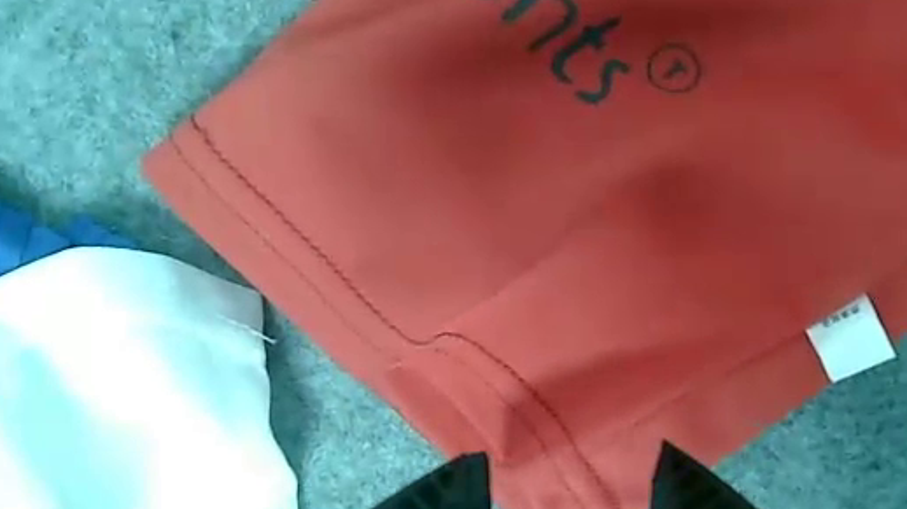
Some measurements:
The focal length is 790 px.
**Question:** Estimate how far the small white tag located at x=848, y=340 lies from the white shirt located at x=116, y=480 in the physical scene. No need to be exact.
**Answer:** 7 inches

